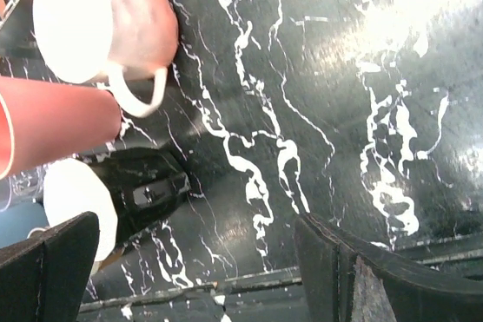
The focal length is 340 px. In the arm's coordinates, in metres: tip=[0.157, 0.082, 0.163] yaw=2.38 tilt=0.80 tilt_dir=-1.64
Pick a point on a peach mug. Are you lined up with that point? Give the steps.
Peach mug: at (105, 25)
Spot straight below the gripper: (305, 154)
Offset right in the picture ≈ -0.122 m
Offset up in the picture ≈ 0.093 m
Picture right, in the arm's axes = (cos(yaw), sin(yaw)) = (cos(2.38), sin(2.38)) = (-0.724, 0.690)
Picture up, in the arm's axes = (-sin(yaw), cos(yaw)) = (-0.690, -0.724)
Move = offset right × picture right + offset up × picture up = -0.122 × (-0.724, 0.690) + 0.093 × (-0.690, -0.724) = (0.024, -0.152) m
New position = tip + move = (0.157, 0.082) + (0.024, -0.152) = (0.181, -0.070) m
Length of the move = √(0.024² + (-0.152)²) = 0.154 m
Lined up (within 0.02 m)? 0.154 ≥ 0.02, so no
